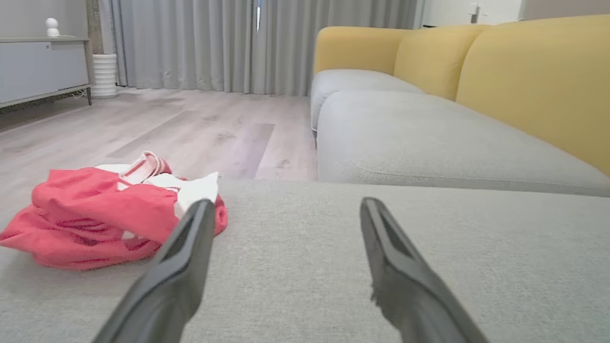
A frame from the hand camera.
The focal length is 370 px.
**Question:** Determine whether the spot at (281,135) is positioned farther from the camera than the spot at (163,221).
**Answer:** yes

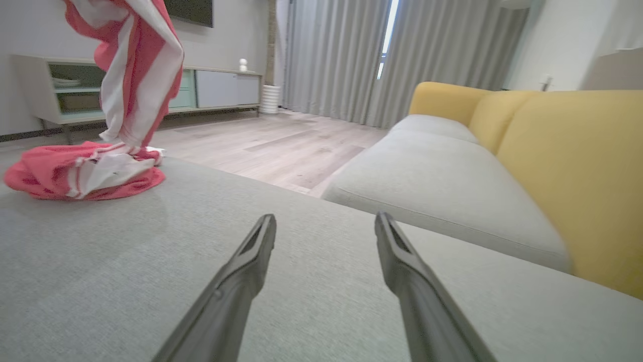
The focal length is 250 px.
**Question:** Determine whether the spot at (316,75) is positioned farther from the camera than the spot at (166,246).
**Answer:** yes

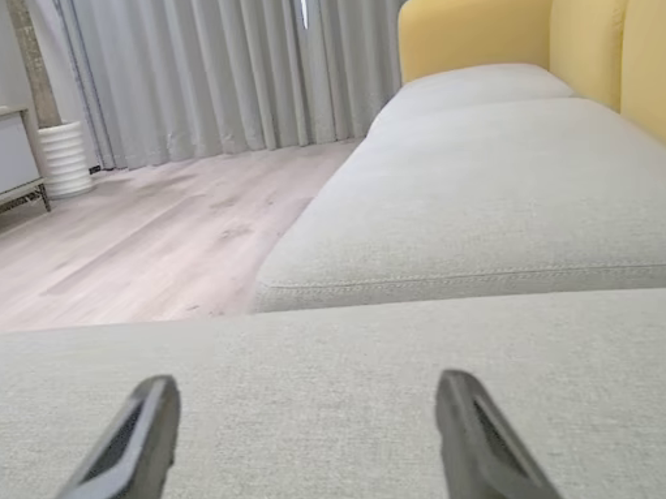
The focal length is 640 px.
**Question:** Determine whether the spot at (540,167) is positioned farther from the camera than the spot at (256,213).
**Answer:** no

